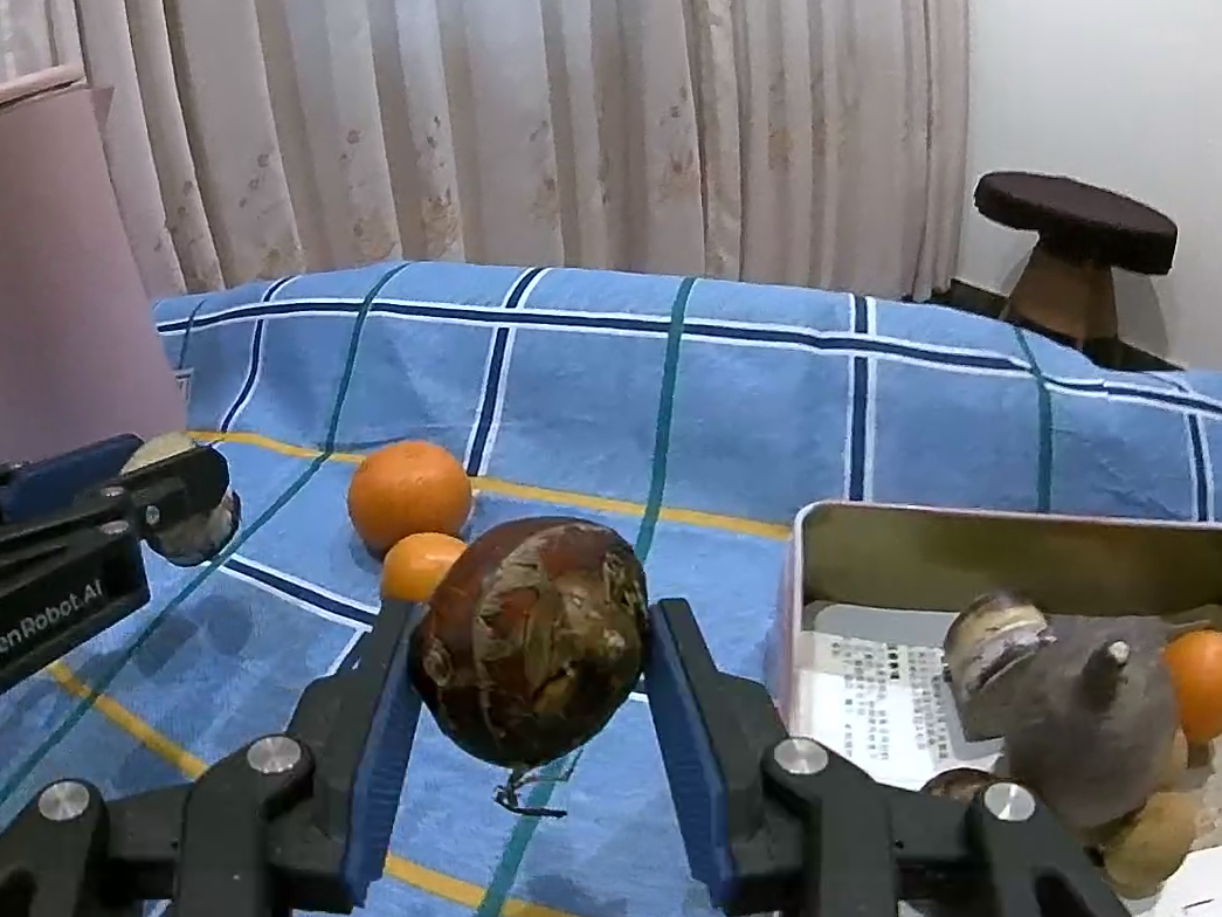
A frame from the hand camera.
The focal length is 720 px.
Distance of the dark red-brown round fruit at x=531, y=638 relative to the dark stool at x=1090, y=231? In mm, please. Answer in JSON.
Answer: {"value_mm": 1905}
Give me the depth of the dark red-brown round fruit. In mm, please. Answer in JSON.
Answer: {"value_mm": 100}
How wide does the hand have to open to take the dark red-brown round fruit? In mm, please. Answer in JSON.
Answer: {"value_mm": 33}
